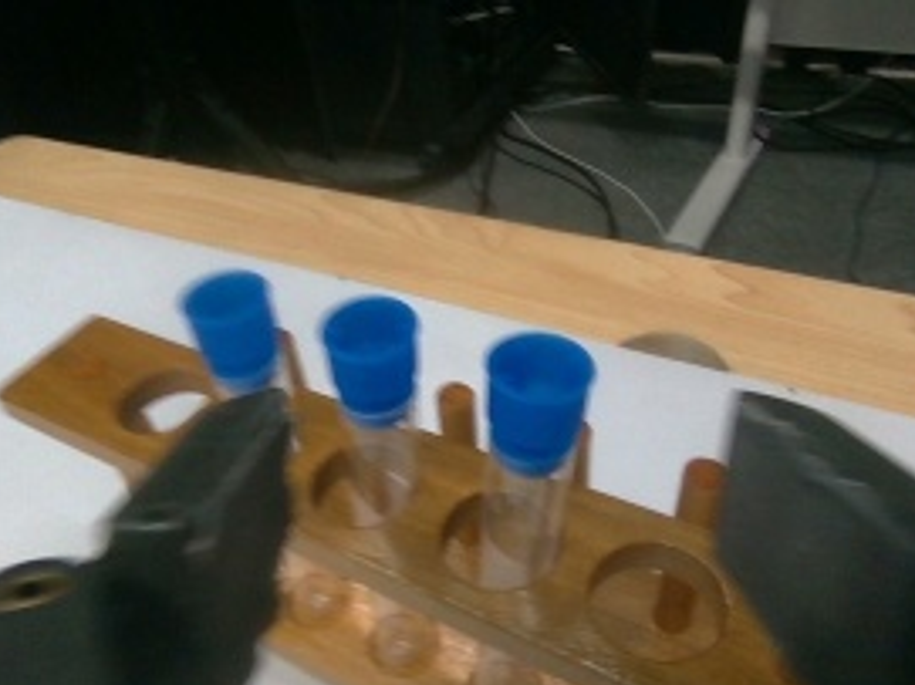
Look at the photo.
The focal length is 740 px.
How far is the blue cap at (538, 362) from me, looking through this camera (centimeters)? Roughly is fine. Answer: 11
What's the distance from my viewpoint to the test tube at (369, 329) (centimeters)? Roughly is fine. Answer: 12
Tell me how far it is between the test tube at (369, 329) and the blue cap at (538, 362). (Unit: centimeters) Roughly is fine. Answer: 3
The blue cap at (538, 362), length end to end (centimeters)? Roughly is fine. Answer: 2
